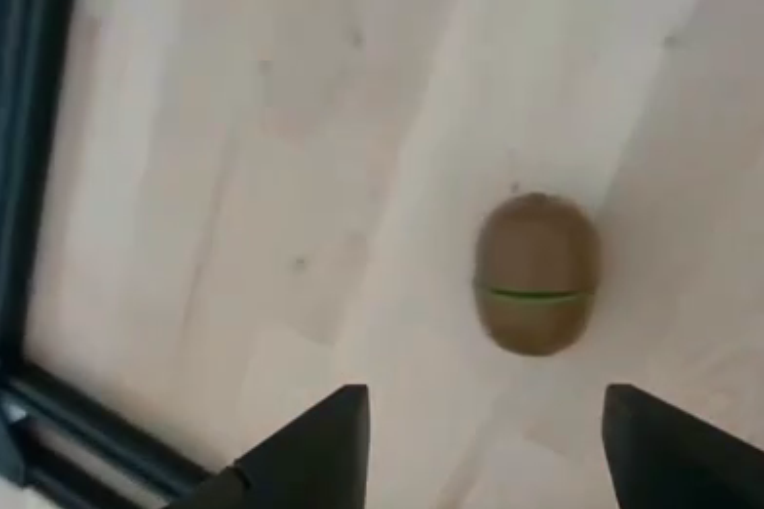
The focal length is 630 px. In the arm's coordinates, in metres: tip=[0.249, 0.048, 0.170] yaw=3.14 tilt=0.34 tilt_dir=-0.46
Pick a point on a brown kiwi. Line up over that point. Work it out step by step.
Brown kiwi: at (540, 274)
Where the gripper would land: (574, 289)
Gap right in the image ~ -0.013 m
Gap up in the image ~ 0.005 m
Image right, in the arm's axes = (cos(yaw), sin(yaw)) = (cos(3.14), sin(3.14)) = (-1.000, 0.002)
Image up, in the arm's axes = (-sin(yaw), cos(yaw)) = (-0.002, -1.000)
Move = gap right * image right + gap up * image up = -0.013 * (-1.000, 0.002) + 0.005 * (-0.002, -1.000) = (0.013, -0.005) m
Target = tip + move = (0.249, 0.048) + (0.013, -0.005) = (0.262, 0.043) m
Length of the move = sqrt(0.013**2 + (-0.005)**2) = 0.014 m
Lined up to begin with (within 0.02 m)? 0.014 < 0.02, so yes
